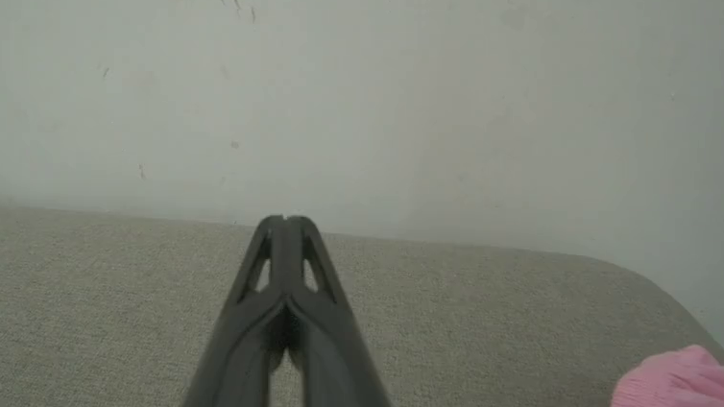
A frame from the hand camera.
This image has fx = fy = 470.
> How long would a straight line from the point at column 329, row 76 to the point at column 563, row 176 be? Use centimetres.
Roughly 28 cm in a straight line.
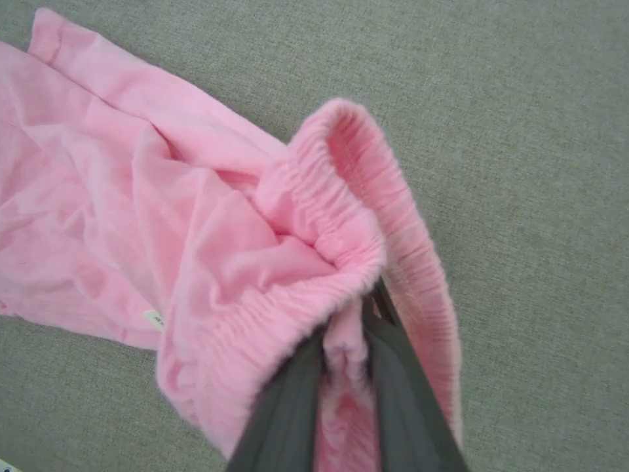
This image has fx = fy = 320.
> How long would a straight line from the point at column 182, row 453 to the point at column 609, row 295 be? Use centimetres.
Roughly 26 cm in a straight line.
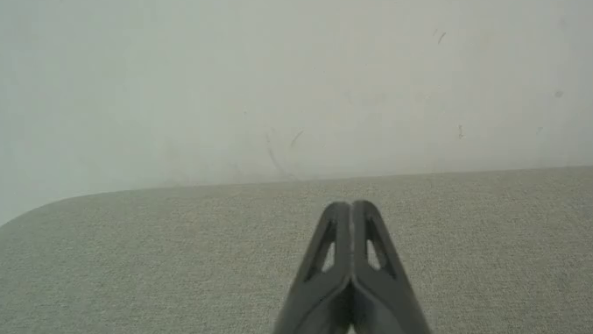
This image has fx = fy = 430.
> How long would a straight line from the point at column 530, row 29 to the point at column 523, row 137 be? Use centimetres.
Roughly 15 cm in a straight line.
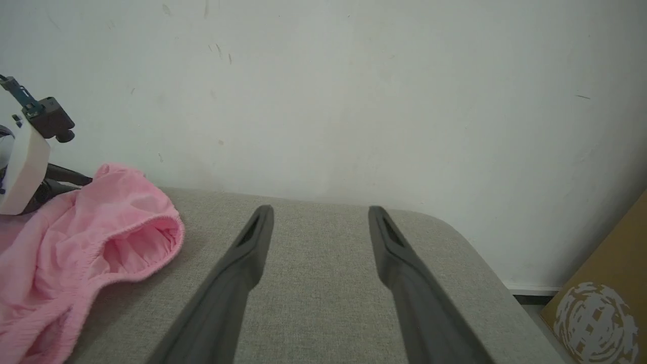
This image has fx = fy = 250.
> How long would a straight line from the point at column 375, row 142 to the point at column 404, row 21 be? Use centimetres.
Roughly 21 cm in a straight line.
